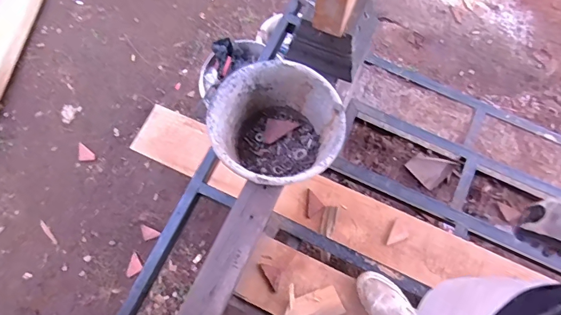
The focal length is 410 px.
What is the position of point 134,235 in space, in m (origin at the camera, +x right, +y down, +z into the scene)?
(-0.574, 0.308, 1.633)

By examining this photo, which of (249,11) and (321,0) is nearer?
(321,0)

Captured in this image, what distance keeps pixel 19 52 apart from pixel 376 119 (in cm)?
147.7

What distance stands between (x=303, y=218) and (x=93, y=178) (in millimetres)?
889

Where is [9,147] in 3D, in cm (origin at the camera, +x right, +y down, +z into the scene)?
(-107.8, -3.9, 165.3)

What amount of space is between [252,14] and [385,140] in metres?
0.792

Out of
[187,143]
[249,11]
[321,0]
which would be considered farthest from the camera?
[249,11]

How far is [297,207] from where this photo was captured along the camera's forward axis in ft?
4.426

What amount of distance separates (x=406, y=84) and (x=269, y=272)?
3.432 feet

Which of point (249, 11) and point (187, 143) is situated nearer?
point (187, 143)

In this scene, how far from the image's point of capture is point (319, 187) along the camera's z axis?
1367 millimetres

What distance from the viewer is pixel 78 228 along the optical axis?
162.8 centimetres

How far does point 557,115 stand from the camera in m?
1.822

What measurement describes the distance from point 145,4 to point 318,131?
3.818 feet

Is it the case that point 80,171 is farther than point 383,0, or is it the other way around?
point 383,0

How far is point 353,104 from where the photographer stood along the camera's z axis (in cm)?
161.8

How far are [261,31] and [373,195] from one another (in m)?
0.761

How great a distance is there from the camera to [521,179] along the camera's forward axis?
1560 millimetres

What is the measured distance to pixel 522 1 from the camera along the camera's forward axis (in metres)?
1.939

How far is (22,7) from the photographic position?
5.506ft

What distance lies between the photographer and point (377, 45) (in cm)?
180.5

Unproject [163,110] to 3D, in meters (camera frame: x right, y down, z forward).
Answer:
(-0.409, -0.164, 1.457)

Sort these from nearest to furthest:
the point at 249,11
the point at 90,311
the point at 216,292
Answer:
1. the point at 216,292
2. the point at 90,311
3. the point at 249,11
